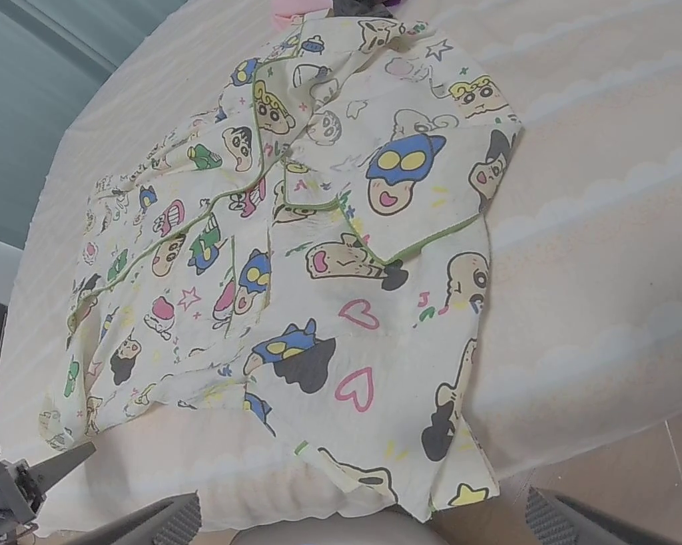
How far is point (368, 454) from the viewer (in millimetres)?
150

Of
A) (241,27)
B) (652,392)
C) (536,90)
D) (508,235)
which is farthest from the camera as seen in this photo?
(241,27)

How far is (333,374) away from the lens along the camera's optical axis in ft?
0.560

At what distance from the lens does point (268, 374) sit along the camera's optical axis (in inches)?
7.14

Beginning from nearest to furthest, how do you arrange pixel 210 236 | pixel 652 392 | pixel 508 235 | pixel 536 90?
pixel 652 392 → pixel 508 235 → pixel 536 90 → pixel 210 236

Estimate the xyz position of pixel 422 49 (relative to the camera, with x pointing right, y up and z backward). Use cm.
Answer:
(6.6, 18.9, -26.5)

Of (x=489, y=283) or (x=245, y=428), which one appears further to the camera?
(x=245, y=428)

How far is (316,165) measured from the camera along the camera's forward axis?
27.2cm

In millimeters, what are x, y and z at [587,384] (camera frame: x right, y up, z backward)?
(119, -50, -137)

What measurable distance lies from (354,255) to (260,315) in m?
0.076

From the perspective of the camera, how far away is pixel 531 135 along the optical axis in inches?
7.78

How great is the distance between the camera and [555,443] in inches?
5.65

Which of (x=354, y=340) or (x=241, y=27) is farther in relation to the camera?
(x=241, y=27)

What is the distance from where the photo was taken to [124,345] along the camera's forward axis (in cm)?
31.9

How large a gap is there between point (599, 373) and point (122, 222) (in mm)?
547

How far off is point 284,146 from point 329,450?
244 millimetres

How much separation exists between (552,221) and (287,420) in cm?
18.2

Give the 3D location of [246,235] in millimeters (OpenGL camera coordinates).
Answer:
(-77, 32, -282)

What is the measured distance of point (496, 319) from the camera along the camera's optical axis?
6.55 inches

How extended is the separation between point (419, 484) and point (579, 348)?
0.336ft

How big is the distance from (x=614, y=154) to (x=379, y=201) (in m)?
0.144

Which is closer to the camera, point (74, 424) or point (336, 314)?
point (336, 314)

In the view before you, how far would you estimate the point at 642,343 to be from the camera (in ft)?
0.421
